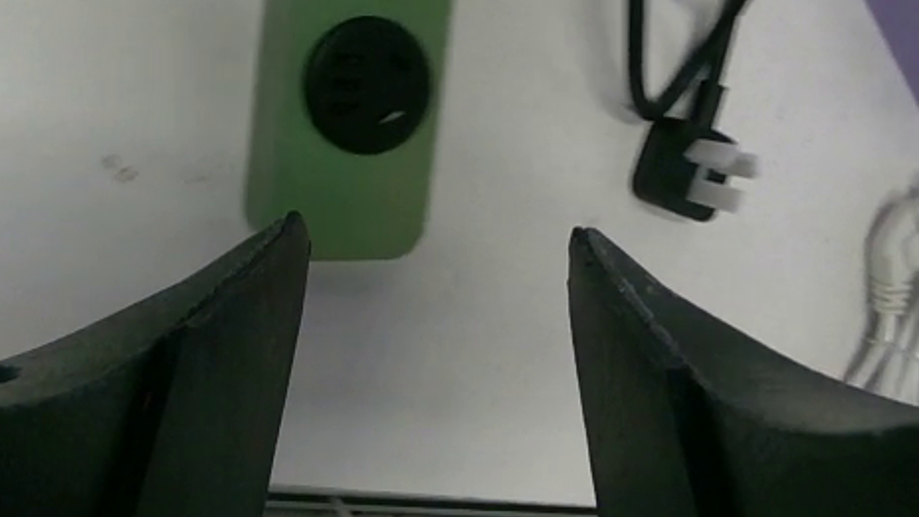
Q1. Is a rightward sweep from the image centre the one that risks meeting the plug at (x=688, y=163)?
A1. Yes.

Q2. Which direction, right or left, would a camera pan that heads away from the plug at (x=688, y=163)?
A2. Left.

